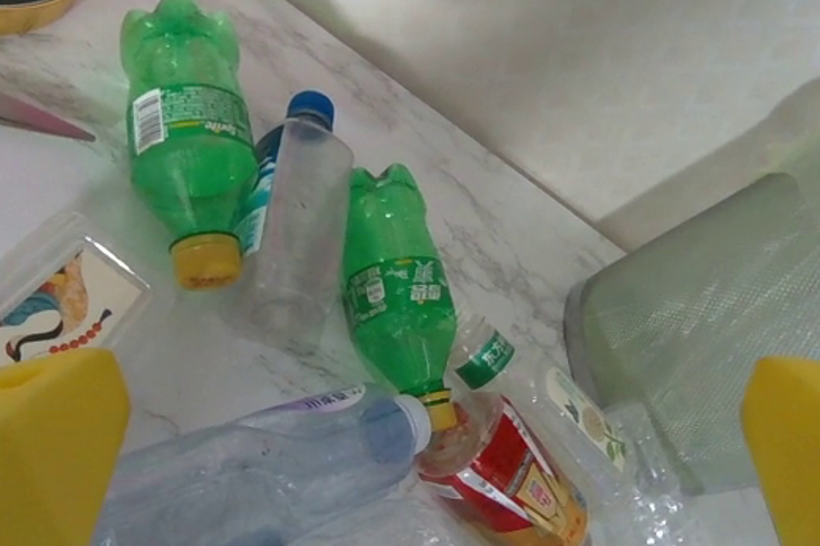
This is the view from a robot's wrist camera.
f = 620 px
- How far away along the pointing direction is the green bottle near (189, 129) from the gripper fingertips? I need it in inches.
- About 8 inches
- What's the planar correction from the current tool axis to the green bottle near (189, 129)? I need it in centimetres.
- Left by 12 centimetres; down by 4 centimetres
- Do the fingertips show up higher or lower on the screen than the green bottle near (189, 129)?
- Lower
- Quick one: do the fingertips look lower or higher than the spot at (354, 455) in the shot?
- Higher
